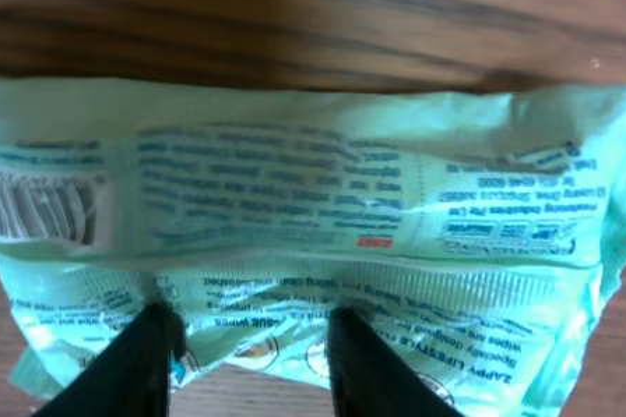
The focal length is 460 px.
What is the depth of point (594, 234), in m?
0.084
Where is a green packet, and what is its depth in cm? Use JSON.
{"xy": [261, 207], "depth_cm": 8.6}
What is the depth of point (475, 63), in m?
0.092
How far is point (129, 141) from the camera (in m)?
0.081
